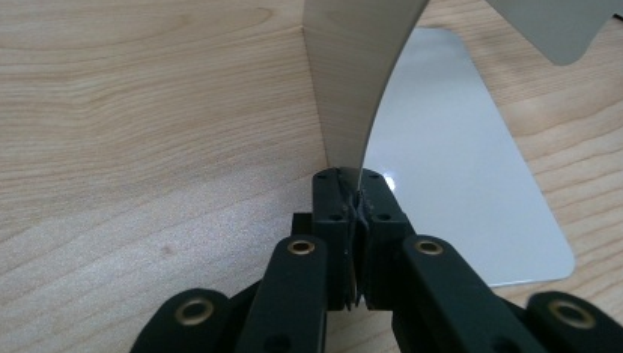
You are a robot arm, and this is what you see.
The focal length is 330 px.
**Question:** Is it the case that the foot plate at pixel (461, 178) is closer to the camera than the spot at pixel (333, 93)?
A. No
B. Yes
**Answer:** A.

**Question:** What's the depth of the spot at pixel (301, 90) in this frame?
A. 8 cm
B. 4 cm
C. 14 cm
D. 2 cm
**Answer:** C.

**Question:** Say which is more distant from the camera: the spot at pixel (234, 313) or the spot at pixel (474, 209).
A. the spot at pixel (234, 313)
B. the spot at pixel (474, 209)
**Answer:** B.

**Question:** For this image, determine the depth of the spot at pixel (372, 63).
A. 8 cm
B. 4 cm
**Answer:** A.

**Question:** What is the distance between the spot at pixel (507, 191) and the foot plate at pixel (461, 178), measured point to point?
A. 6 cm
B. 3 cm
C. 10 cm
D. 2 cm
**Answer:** D.

